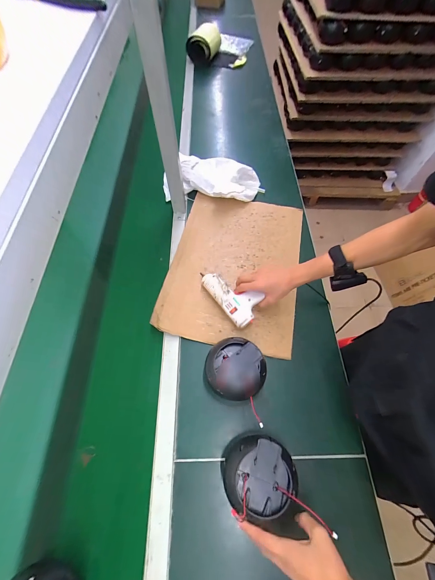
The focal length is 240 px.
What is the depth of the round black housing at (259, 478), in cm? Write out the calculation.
Edge pixels: (257, 432), (257, 524)
Physical size ≈ 17.5 cm
Apparent size = 524 - 432 = 92 px
Distance = focal length · physical size / apparent size = 240 · 17.5 / 92 = 45.7 cm
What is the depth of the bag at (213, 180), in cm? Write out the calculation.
Edge pixels: (163, 178), (258, 178)
Physical size ≈ 32.3 cm
Apparent size = 258 - 163 = 95 px
Distance = focal length · physical size / apparent size = 240 · 32.3 / 95 = 81.6 cm
